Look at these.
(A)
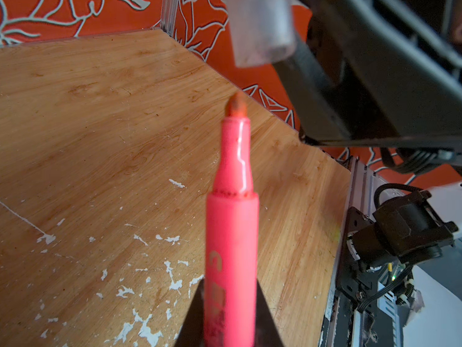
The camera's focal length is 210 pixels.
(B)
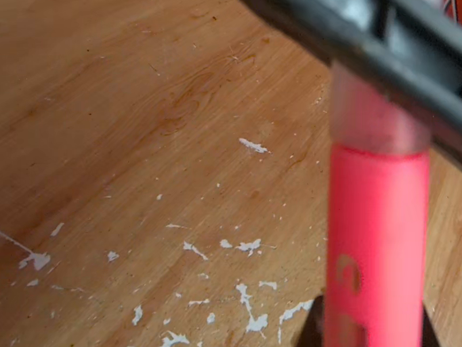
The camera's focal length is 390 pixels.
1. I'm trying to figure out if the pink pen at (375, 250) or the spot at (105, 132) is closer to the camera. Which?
the pink pen at (375, 250)
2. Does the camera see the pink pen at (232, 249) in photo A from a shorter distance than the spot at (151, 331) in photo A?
yes
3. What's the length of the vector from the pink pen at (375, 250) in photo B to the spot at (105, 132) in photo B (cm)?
35.8 cm
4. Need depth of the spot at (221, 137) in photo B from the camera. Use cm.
39.7 cm
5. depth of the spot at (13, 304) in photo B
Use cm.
33.0 cm
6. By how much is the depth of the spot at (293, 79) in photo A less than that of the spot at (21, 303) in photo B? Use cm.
25.9 cm
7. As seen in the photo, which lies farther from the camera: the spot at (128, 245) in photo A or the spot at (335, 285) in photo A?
the spot at (335, 285) in photo A
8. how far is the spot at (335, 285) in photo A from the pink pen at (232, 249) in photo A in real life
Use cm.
37.8 cm
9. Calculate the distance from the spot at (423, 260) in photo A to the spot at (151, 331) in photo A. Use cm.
36.3 cm
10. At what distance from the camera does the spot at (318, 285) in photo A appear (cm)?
34.1 cm
